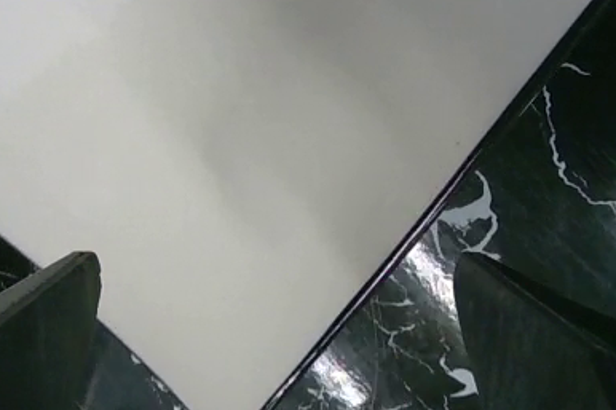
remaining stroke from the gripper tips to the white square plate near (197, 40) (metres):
0.08
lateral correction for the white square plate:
left
